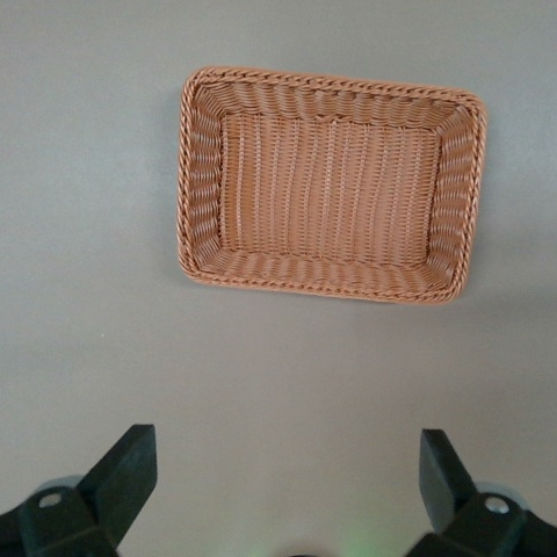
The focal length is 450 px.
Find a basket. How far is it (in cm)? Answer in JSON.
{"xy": [330, 186], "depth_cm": 51.2}
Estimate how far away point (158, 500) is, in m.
0.593
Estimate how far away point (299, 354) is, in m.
0.555
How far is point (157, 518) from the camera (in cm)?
59.8
